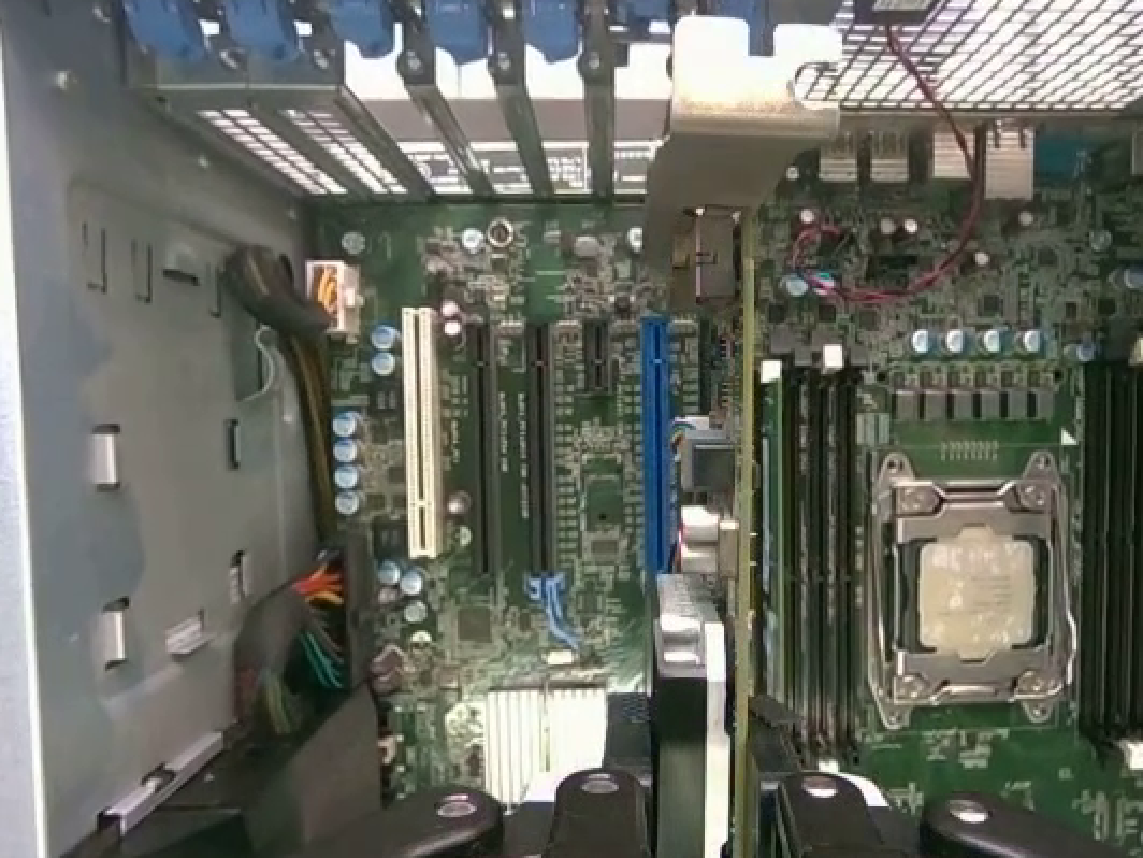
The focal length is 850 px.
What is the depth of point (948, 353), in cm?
30.7
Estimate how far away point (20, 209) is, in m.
0.155
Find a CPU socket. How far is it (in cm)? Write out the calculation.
Location: (970, 616)
Edges: (972, 480), (972, 702)
Span in the image = 702 - 480 = 222 px
Actual span ≈ 8.2 cm
Depth = focal length * actual span / span in the image = 850 * 8.2 / 222 = 31.4 cm
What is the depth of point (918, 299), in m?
0.308
